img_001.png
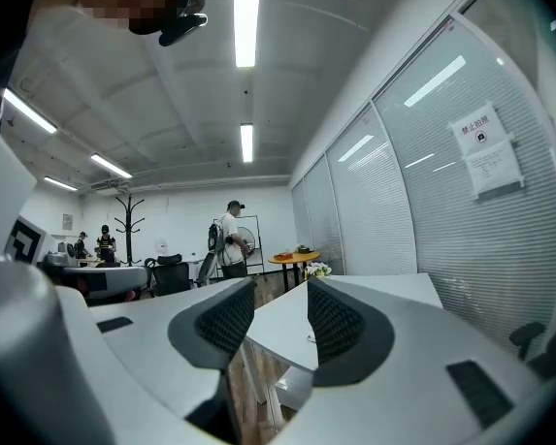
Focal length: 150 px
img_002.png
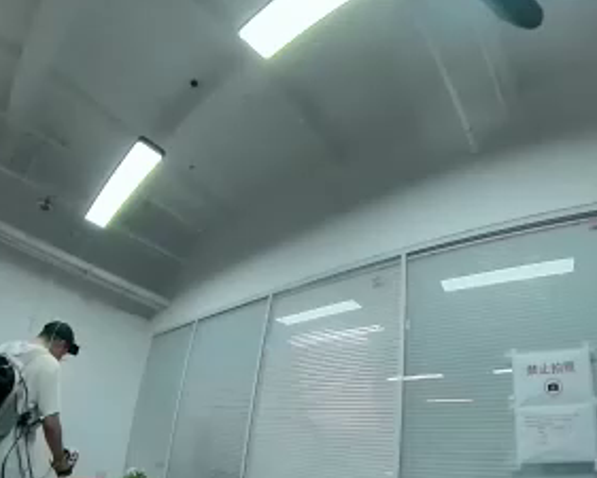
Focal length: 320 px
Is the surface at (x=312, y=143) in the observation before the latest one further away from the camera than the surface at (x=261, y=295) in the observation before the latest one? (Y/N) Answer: N
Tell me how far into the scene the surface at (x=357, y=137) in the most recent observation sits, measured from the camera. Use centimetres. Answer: 279 centimetres, roughly.
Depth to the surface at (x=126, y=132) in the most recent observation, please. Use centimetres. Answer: Close to 329 centimetres.
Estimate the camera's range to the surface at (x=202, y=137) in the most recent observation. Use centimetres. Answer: Roughly 319 centimetres.
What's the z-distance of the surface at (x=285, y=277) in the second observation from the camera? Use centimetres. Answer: I'd say 251 centimetres.
